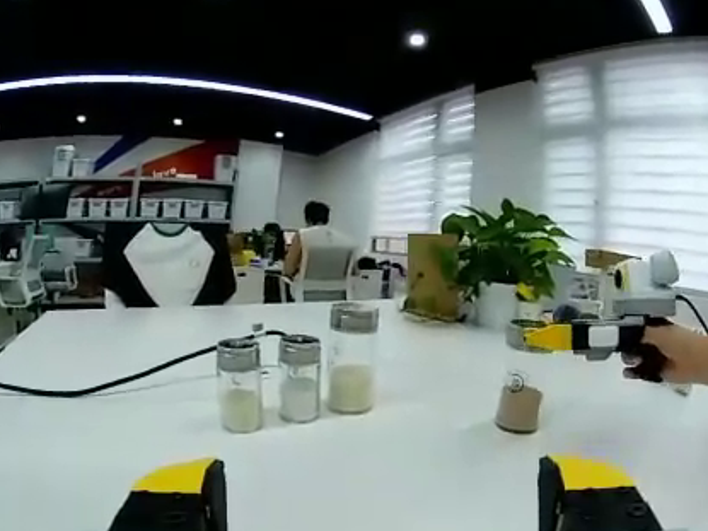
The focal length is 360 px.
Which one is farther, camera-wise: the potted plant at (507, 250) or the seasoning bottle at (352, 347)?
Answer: potted plant
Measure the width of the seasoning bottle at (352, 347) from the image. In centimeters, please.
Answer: 5.0
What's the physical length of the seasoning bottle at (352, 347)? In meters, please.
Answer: 0.126
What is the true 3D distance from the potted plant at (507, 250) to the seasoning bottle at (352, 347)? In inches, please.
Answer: 24.9
